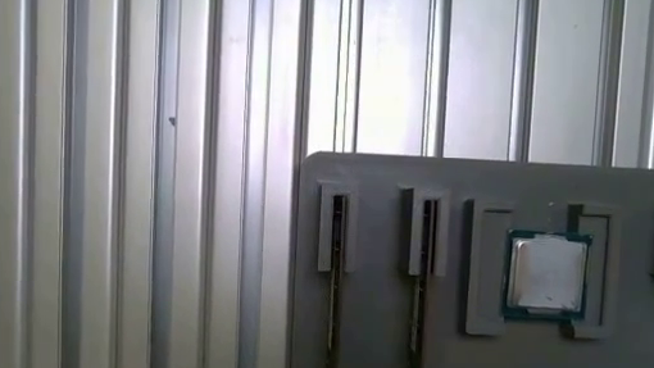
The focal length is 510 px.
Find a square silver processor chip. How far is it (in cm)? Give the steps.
Location: (548, 264)
Opposite edges: (543, 312), (550, 235)
Span in the image = sqrt((550 - 543)^2 + (312 - 235)^2) = 77 px
Real span ≈ 3.2 cm
Distance from the camera = focal length * real span / span in the image = 510 * 3.2 / 77 = 21.2 cm
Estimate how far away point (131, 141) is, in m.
0.22
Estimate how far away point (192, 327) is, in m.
0.23
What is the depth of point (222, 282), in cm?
22.6
